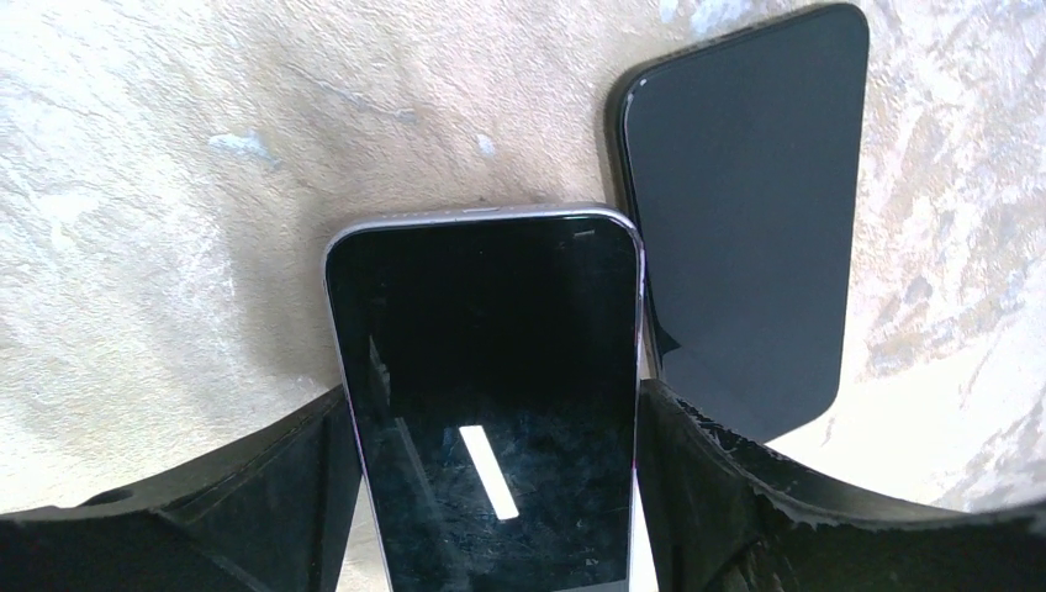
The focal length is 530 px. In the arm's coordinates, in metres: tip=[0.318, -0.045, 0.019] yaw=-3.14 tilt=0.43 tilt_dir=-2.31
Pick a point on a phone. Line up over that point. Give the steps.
Phone: pixel (485, 296)
Spot straight below the gripper: (503, 390)
Error right in the image ≈ -0.006 m
Error up in the image ≈ 0.035 m
Image right, in the arm's axes = (cos(yaw), sin(yaw)) = (cos(-3.14), sin(-3.14)) = (-1.000, -0.002)
Image up, in the arm's axes = (-sin(yaw), cos(yaw)) = (0.002, -1.000)
Move = error right × image right + error up × image up = -0.006 × (-1.000, -0.002) + 0.035 × (0.002, -1.000) = (0.006, -0.035) m
New position = tip + move = (0.318, -0.045) + (0.006, -0.035) = (0.324, -0.080) m
Length of the move = √(0.006² + (-0.035)²) = 0.036 m
Already lined up (within 0.02 m)? 0.036 ≥ 0.02, so no
